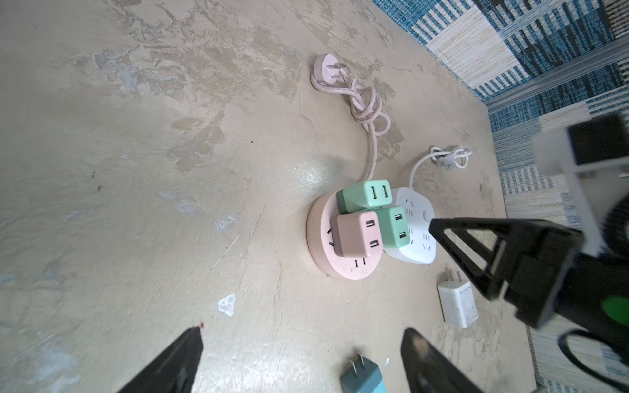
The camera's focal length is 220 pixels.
Query: Taking x to grow rightward, would the offset dx = x_centre - x_object for the white power strip seen at x=418, y=251 be positive or negative?
Result: negative
Query: With view-space z negative in front of the camera, would the plug seen at x=365, y=195 or the white charger seen at x=457, y=302 have a z of smaller magnitude? Answer the plug seen at x=365, y=195 or the white charger seen at x=457, y=302.
Result: the plug
Query: To centre the white charger seen at x=457, y=302 in the shot, which way should the camera pan, right or left?
Result: right
Query: When rendering a z-buffer whose values increase with distance from the camera, which has the larger value, the plug seen at x=365, y=195 or the white charger seen at x=457, y=302?
Result: the white charger
Query: For someone facing the lens head-on, which arm, left or right, could reach the white charger seen at x=457, y=302 without crossing their body?
Result: left
